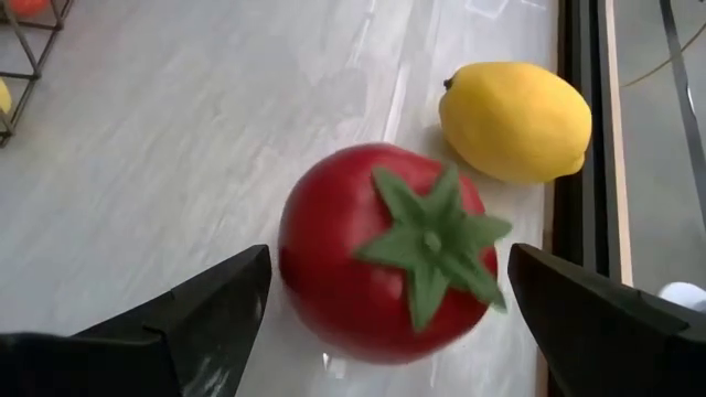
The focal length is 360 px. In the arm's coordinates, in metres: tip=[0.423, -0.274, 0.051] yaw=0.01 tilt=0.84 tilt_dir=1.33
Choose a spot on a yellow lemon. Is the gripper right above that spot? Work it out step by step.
Yellow lemon: at (513, 119)
Going straight down, the gripper lands at: (392, 261)
Offset right in the picture ~ 0.057 m
Offset up in the picture ~ 0.063 m
Picture right, in the arm's axes = (cos(yaw), sin(yaw)) = (cos(0.01), sin(0.01)) = (1.000, 0.010)
Picture up, in the arm's axes = (-sin(yaw), cos(yaw)) = (-0.010, 1.000)
Move = offset right * picture right + offset up * picture up = 0.057 * (1.000, 0.010) + 0.063 * (-0.010, 1.000) = (0.056, 0.064) m
New position = tip + move = (0.423, -0.274) + (0.056, 0.064) = (0.479, -0.210) m
Length of the move = sqrt(0.056**2 + 0.064**2) = 0.085 m
Lined up (within 0.02 m)? 0.085 >= 0.02, so no
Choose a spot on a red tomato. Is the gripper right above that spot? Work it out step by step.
Red tomato: at (385, 254)
Going straight down, the gripper lands at: (392, 261)
Offset right in the picture ~ -0.007 m
Offset up in the picture ~ -0.003 m
Picture right, in the arm's axes = (cos(yaw), sin(yaw)) = (cos(0.01), sin(0.01)) = (1.000, 0.010)
Picture up, in the arm's axes = (-sin(yaw), cos(yaw)) = (-0.010, 1.000)
Move = offset right * picture right + offset up * picture up = -0.007 * (1.000, 0.010) + (-0.003) * (-0.010, 1.000) = (-0.007, -0.003) m
New position = tip + move = (0.423, -0.274) + (-0.007, -0.003) = (0.416, -0.277) m
Length of the move = sqrt((-0.007)**2 + (-0.003)**2) = 0.008 m
Lined up (within 0.02 m)? 0.008 < 0.02, so yes
